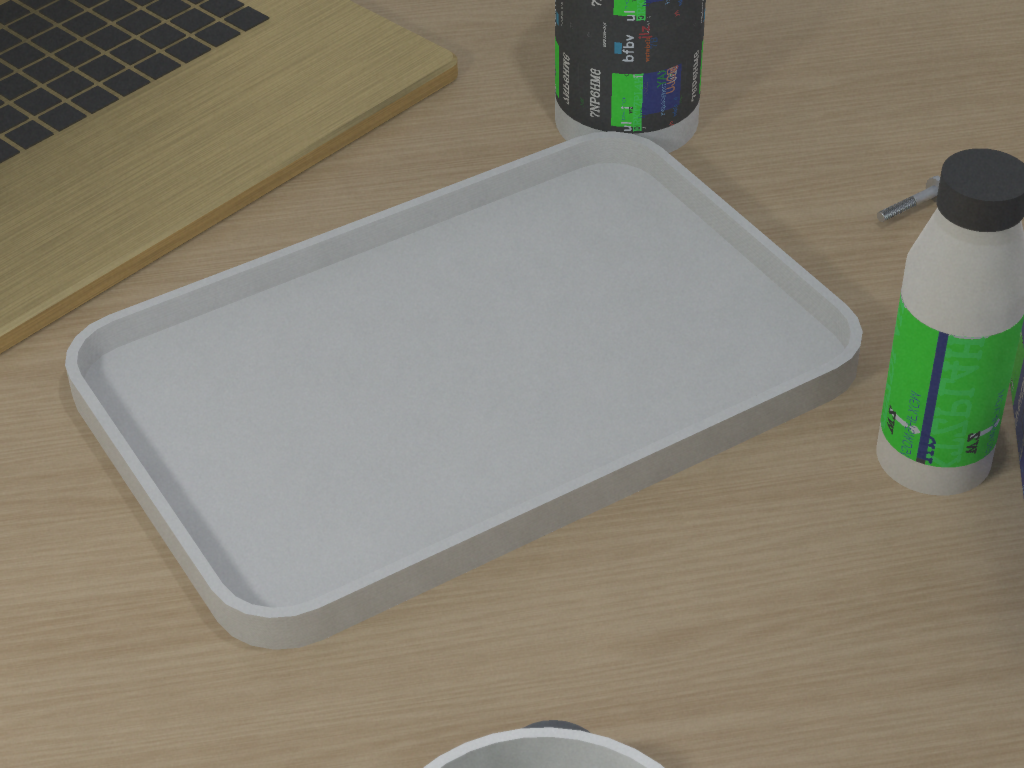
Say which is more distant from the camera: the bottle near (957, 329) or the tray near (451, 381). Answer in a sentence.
The tray, it's more distant.
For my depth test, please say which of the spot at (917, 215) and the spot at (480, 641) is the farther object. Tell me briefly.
Probably the spot at (917, 215).
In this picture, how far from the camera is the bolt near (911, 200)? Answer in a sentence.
It's about 0.836m away.
